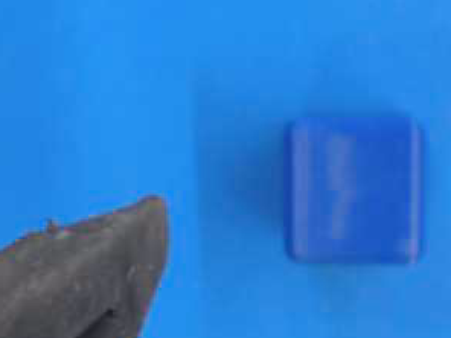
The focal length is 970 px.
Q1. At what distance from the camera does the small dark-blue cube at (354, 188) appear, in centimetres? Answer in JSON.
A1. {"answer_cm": 26.2}

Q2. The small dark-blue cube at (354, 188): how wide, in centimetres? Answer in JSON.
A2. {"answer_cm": 3.7}

